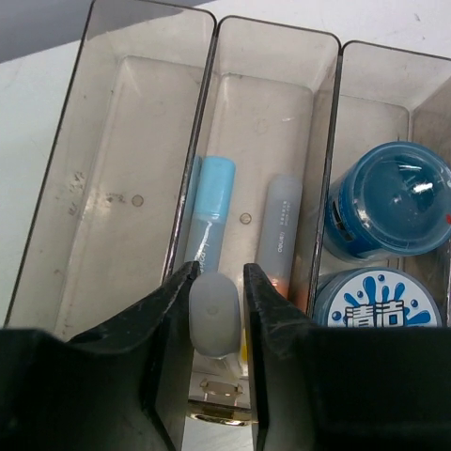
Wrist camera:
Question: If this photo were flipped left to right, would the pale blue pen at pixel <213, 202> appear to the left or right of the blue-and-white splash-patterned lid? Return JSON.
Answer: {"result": "right"}

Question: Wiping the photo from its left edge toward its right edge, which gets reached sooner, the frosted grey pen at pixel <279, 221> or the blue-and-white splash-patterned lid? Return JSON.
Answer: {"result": "the frosted grey pen"}

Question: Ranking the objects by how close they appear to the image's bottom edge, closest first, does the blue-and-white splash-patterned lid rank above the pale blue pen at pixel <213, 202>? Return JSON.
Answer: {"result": "yes"}

